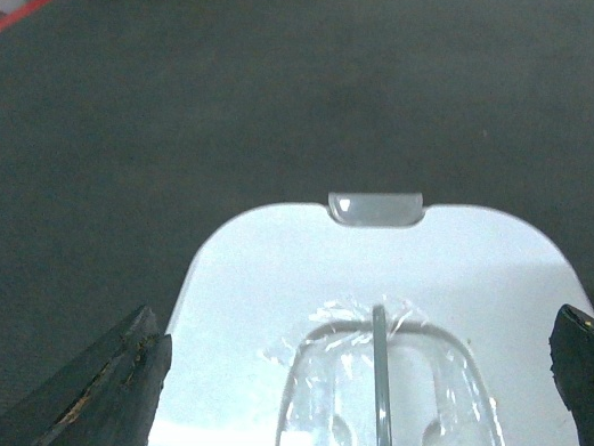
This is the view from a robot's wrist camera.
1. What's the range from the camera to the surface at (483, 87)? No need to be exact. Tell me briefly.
The surface at (483, 87) sits 50 cm from the camera.
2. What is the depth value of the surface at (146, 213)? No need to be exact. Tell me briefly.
The scene depth at the surface at (146, 213) is 36 cm.
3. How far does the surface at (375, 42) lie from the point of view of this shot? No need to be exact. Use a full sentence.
In this image, the depth of the surface at (375, 42) is roughly 61 cm.
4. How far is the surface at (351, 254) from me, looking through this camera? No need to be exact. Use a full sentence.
The surface at (351, 254) appears at a camera distance of 24 cm.
